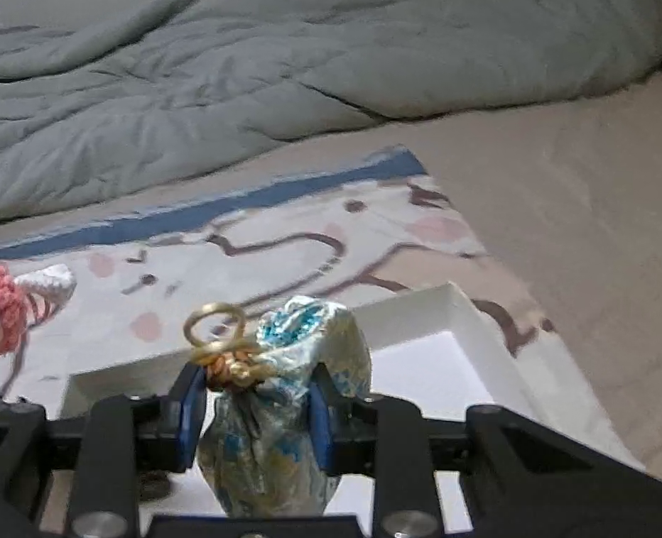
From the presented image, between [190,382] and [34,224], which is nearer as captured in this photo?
[190,382]

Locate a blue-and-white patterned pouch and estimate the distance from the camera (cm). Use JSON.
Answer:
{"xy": [284, 419], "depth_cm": 11.8}

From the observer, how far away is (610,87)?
833mm

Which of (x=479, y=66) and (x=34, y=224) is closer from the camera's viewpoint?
(x=34, y=224)

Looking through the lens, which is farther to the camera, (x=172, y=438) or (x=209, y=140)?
(x=209, y=140)

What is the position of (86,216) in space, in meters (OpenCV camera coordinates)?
(-0.360, -0.076, 0.720)

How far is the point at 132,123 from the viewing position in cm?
75.9

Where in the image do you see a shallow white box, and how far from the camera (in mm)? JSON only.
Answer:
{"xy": [444, 355], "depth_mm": 417}

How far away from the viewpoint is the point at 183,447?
9.2 centimetres

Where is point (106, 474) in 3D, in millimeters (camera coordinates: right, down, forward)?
(-31, 30, 66)

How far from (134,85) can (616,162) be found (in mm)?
803

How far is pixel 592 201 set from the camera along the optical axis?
590mm

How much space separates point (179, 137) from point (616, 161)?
64.5 cm

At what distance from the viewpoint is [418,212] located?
57.1 cm

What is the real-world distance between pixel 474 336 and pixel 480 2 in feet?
2.52

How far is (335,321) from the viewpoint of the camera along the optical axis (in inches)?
5.31

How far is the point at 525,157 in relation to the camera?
69.0 cm

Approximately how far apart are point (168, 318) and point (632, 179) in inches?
23.37

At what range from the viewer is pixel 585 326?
0.44 metres
